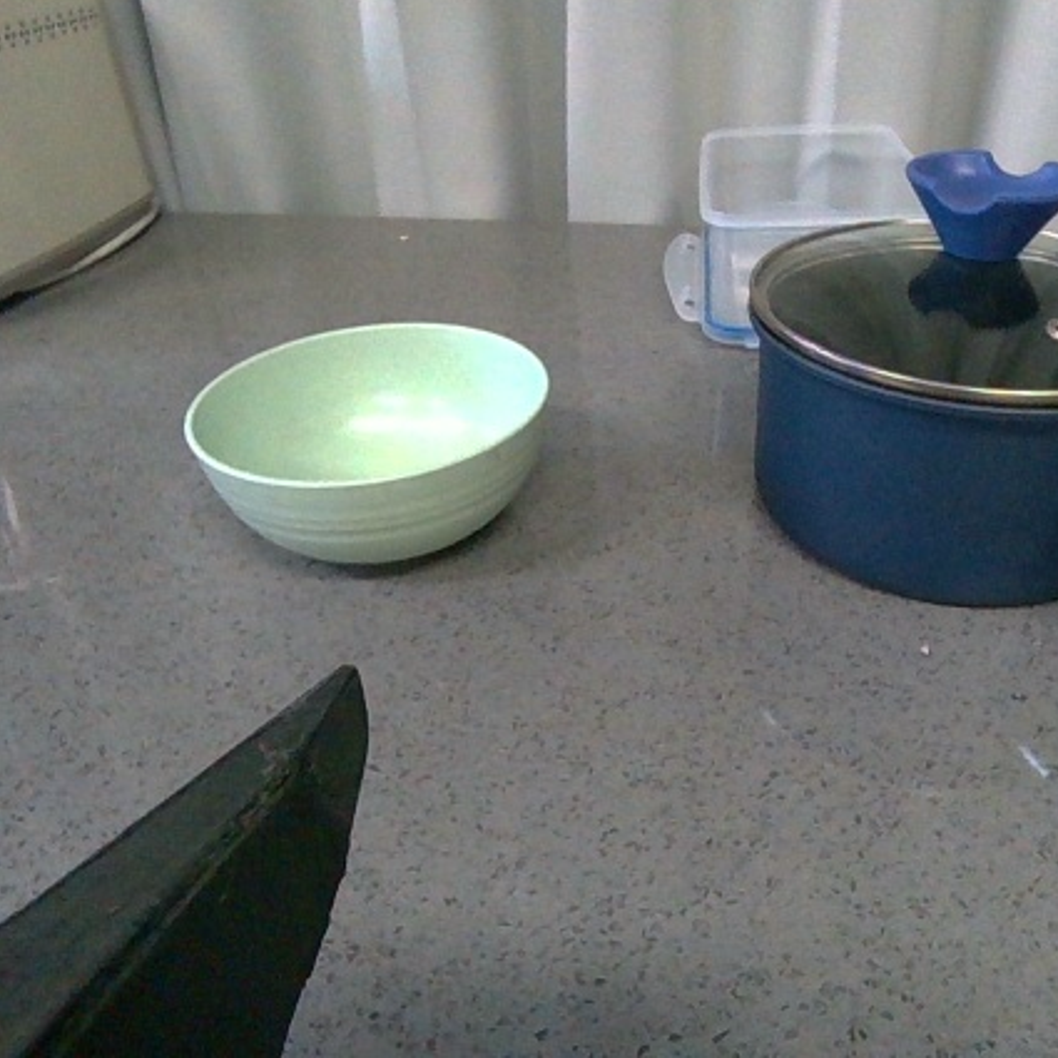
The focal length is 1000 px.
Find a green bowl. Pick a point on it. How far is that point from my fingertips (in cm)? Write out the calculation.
Where the fingertips would meet: pixel (751, 695), depth ≈ 10.0 cm
Green bowl: pixel (364, 446), depth ≈ 43.4 cm
Ahead = object depth - fingertip depth = 43.4 - 10.0 = 33.4 cm
Right of the fingertips ≈ -14.3 cm
Down from the fingertips ≈ -3.4 cm
Straight-line distance = √(ahead² + right² + down²) = √(33.4² + (-14.3)² + (-3.4)²) = 36.5 cm
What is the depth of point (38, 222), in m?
0.619
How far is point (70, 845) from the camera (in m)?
0.271
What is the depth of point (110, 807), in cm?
28.3
